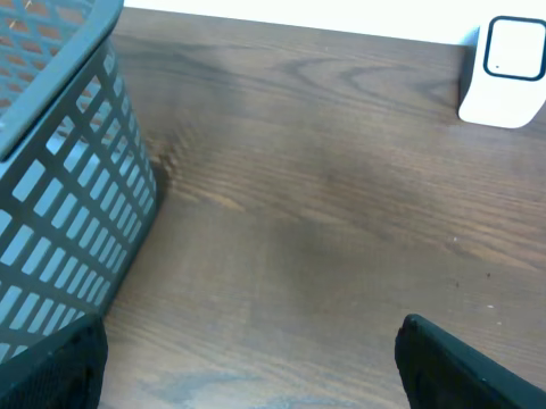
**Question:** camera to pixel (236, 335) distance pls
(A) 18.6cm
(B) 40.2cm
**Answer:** B

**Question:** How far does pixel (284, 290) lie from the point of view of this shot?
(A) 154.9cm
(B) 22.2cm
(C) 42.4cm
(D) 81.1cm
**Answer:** C

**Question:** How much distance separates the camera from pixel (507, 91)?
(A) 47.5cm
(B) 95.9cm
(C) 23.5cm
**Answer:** A

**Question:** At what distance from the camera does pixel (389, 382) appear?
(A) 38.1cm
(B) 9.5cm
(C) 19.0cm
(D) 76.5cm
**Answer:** A

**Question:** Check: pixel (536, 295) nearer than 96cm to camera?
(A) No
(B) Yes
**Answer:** B

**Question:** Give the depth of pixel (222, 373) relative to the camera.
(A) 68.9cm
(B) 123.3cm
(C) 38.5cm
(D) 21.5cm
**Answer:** C

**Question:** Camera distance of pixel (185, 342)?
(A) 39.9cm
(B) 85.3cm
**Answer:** A

